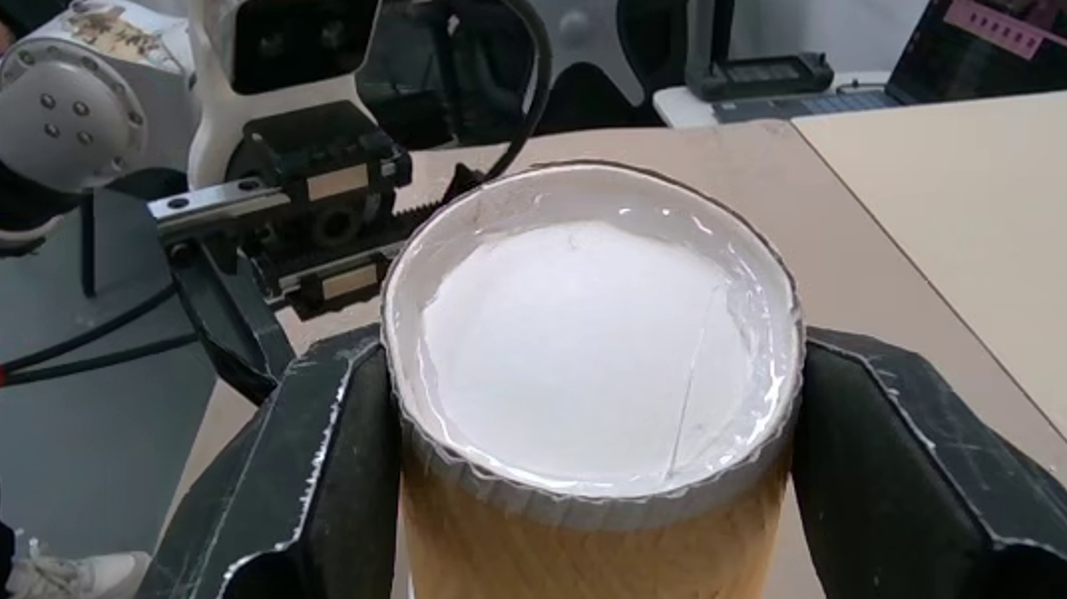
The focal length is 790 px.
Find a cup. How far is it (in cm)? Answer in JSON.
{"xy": [594, 333], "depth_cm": 9.9}
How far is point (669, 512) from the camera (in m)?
0.08
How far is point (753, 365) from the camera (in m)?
0.09
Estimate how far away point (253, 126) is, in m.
0.22
